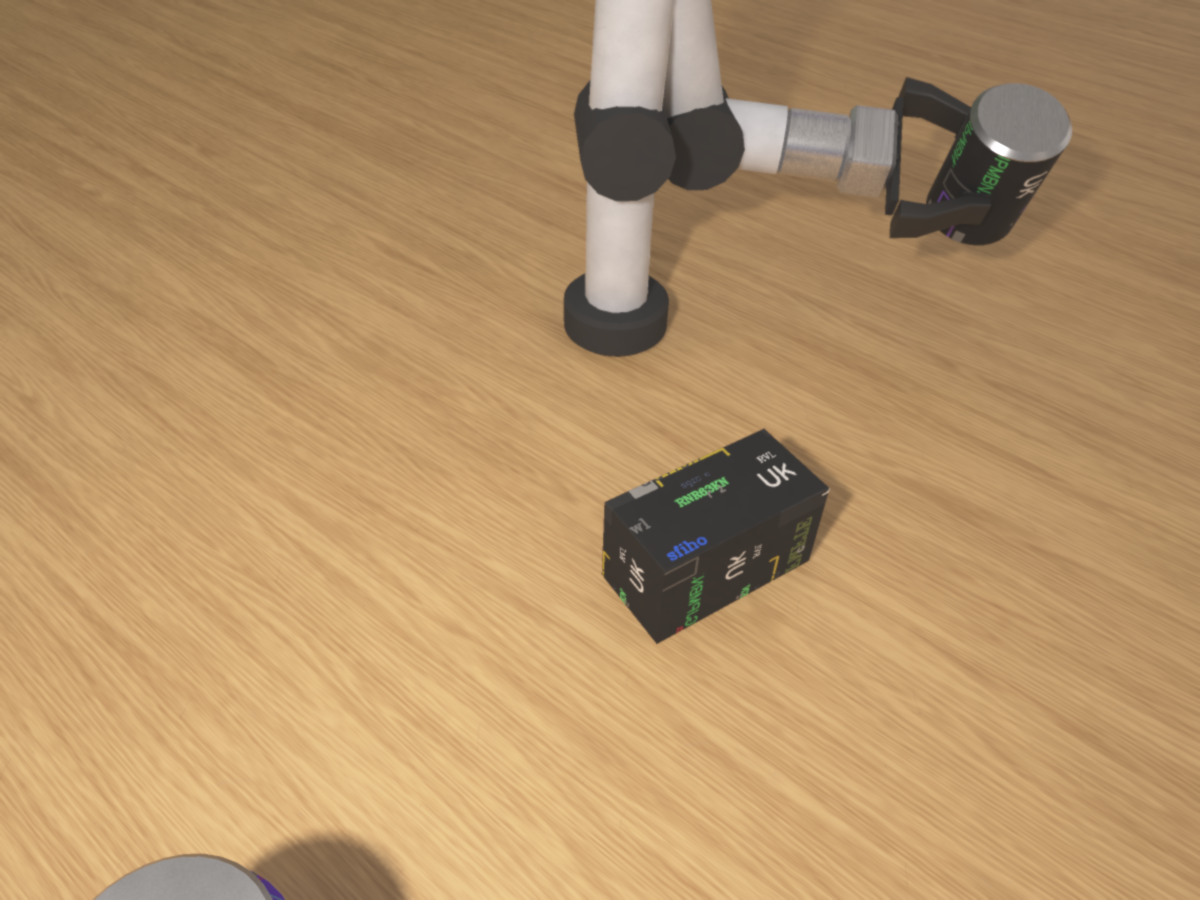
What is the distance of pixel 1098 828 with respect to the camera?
50.5 cm

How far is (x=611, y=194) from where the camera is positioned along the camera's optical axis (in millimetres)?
682

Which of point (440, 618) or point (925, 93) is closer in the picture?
point (440, 618)

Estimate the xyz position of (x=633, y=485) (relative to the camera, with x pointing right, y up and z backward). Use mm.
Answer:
(24, -26, -680)

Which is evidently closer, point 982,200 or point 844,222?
point 982,200

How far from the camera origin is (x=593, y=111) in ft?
2.17

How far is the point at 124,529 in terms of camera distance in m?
0.64

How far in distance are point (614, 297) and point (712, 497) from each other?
0.25m

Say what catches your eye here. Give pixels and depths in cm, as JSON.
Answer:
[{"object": "box", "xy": [710, 532], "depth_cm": 55.2}]

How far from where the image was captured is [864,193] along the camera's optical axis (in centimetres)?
74.1

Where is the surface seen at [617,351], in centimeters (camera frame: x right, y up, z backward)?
(1.5, 8.2, -77.6)

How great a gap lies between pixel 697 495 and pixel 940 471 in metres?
0.23

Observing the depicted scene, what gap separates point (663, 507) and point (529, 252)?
1.355 feet

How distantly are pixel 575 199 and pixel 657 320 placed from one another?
0.26 metres

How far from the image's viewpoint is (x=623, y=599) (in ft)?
1.98

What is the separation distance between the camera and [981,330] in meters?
0.82

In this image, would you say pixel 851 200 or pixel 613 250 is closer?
pixel 613 250

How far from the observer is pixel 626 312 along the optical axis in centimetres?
77.1
